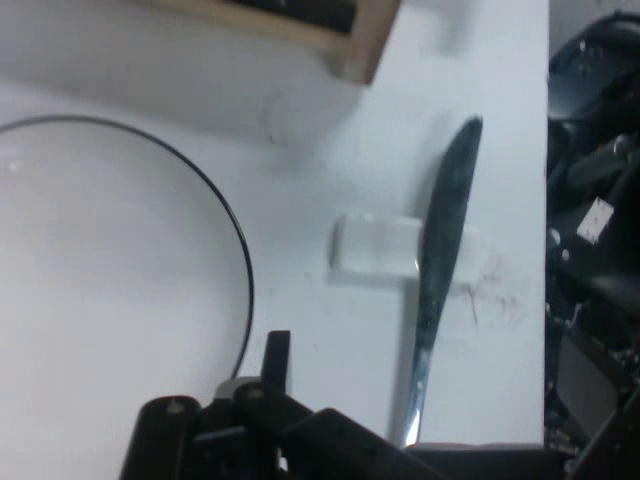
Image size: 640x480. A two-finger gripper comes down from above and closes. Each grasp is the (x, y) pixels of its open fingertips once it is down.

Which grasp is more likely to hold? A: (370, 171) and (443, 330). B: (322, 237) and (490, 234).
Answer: B

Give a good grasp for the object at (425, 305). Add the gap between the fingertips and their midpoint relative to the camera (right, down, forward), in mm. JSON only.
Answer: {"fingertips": [[319, 244], [493, 261]], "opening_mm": 90, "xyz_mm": [44, 7, 309]}

